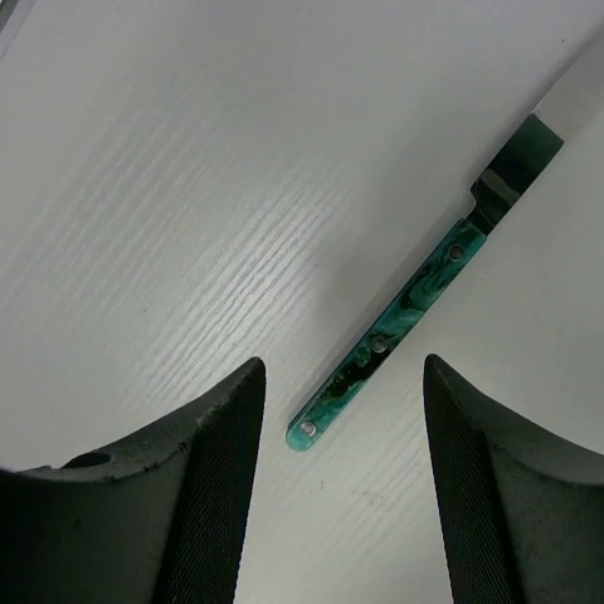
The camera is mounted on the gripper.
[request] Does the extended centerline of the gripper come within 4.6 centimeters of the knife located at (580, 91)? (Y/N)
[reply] N
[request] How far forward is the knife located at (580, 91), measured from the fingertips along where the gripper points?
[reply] About 3.9 inches
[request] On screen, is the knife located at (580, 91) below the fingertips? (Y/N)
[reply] N
